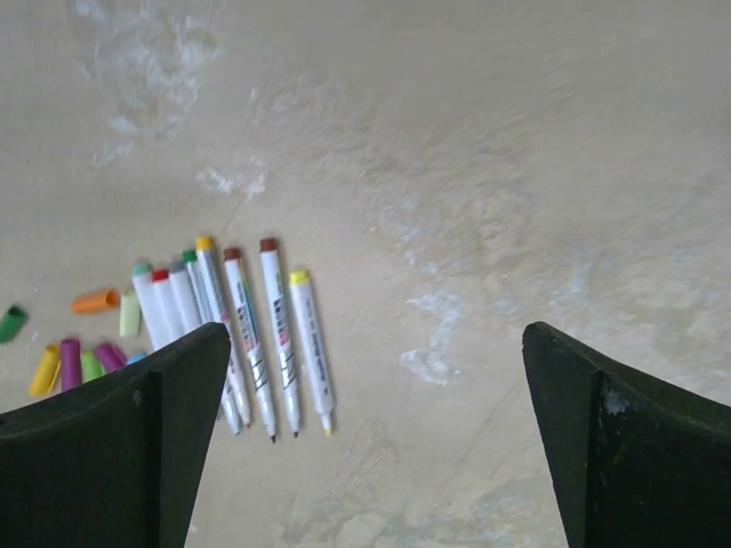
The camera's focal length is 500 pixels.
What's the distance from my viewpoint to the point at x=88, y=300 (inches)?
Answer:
13.3 in
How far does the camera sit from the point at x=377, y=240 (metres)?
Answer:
0.298 m
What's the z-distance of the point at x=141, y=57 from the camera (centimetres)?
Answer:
30.6 cm
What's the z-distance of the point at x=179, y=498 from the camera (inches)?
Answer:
4.4 in
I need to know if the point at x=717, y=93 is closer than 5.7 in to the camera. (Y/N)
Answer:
N
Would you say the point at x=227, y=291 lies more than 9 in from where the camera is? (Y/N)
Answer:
Y
